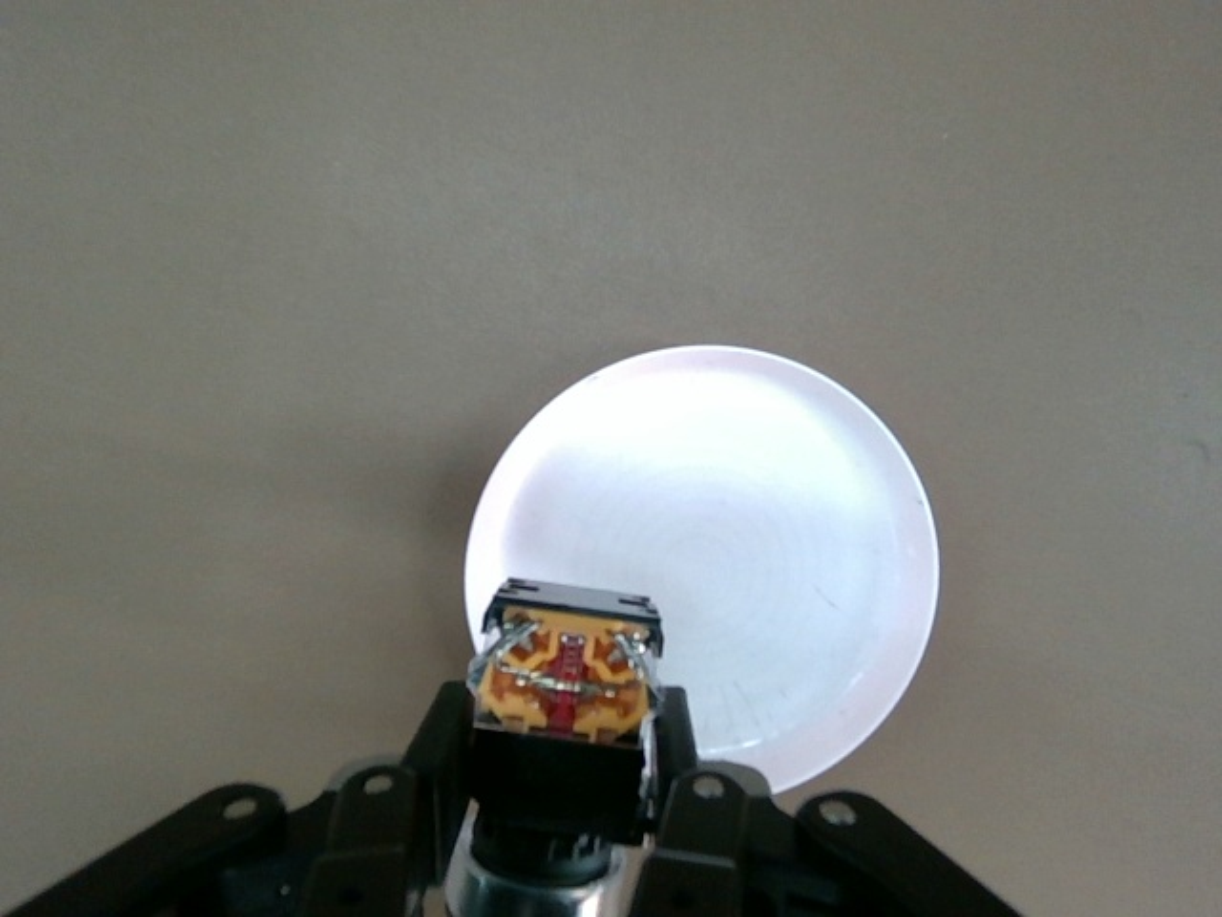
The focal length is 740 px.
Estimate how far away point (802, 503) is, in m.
0.297
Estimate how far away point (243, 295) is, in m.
0.286
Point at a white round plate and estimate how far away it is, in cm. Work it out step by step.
Position in the image: (715, 482)
Opposite edges: (514, 442), (922, 646)
Size in the image = √((922 − 514)² + (646 − 442)²) = 456 px
Physical size ≈ 18.2 cm
Distance from the camera = focal length × physical size ÷ size in the image = 740 × 18.2 ÷ 456 = 29.5 cm
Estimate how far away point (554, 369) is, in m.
0.294
